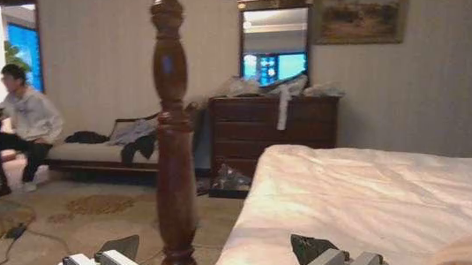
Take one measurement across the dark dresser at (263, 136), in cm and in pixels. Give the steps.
True size ≈ 114.5 cm
Edges: (211, 137), (335, 136)
Size in pixels = √((335 - 211)² + (137 - 136)²) = 124 px
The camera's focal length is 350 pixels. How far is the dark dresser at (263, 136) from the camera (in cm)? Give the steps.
Distance = focal length · true size / size in pixels = 350 · 114.5 / 124 = 323.2 cm
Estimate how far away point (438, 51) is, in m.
3.26
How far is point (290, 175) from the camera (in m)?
1.21
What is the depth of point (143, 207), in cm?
293.1
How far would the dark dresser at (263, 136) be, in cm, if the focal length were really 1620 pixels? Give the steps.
Distance = focal length · true size / size in pixels = 1620 · 114.5 / 124 = 1495.9 cm
